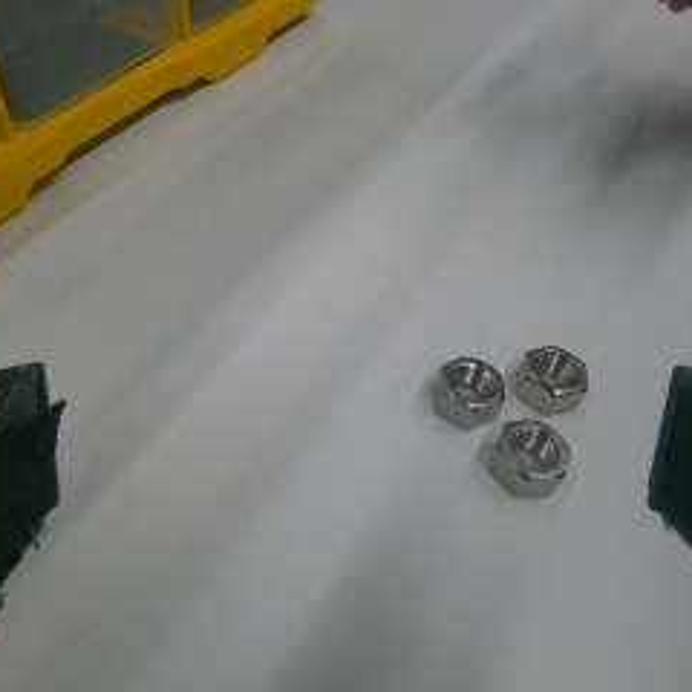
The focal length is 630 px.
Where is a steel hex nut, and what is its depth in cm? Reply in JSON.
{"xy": [555, 379], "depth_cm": 22.1}
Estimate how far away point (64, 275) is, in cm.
25.0
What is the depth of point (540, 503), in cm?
19.3
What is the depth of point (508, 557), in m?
0.181
